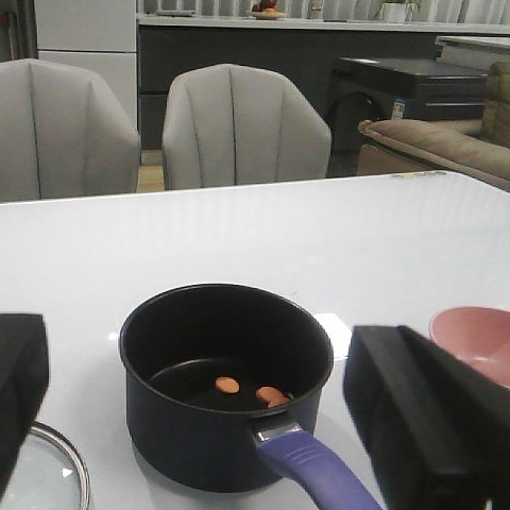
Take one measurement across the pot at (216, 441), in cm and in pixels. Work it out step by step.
True size ≈ 16.9 cm
Opposite edges: (235, 285), (255, 488)
Size in pixels = √((255 − 235)² + (488 − 285)²) = 204 px
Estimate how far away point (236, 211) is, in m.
0.884
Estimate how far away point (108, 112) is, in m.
1.270
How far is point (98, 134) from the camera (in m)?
1.274
